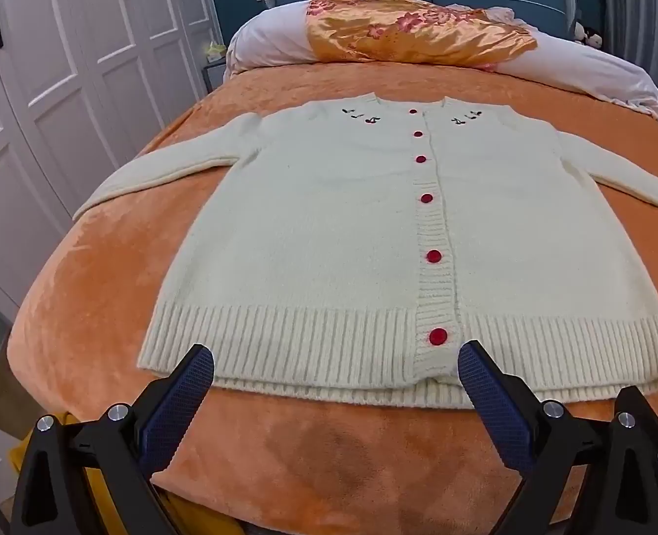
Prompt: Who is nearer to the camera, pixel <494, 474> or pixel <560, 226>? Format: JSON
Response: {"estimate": "pixel <494, 474>"}

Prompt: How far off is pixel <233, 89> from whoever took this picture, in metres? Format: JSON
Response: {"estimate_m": 0.765}

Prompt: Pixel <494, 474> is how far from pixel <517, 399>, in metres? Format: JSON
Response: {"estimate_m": 0.121}

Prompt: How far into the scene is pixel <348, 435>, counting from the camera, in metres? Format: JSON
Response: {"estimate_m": 0.168}

